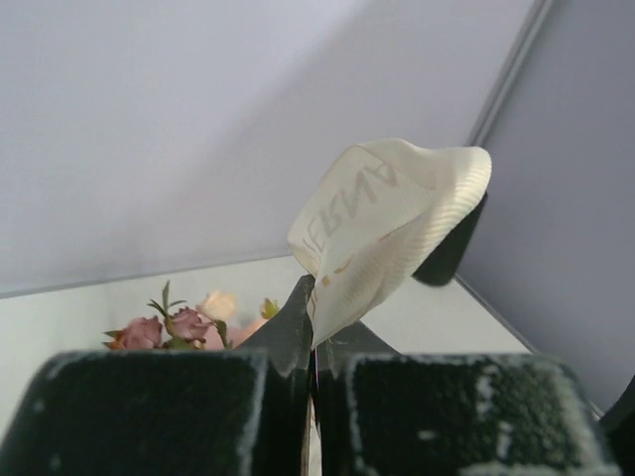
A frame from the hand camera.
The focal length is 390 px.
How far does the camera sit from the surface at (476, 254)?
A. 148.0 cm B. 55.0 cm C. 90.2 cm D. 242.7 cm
C.
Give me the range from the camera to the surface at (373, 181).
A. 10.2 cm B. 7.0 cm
A.
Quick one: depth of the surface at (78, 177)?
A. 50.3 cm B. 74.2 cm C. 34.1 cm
A.
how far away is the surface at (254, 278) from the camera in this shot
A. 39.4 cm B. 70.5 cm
B.
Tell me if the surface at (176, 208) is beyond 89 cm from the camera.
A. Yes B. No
B.
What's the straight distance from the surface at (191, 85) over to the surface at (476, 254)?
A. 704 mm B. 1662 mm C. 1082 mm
A.
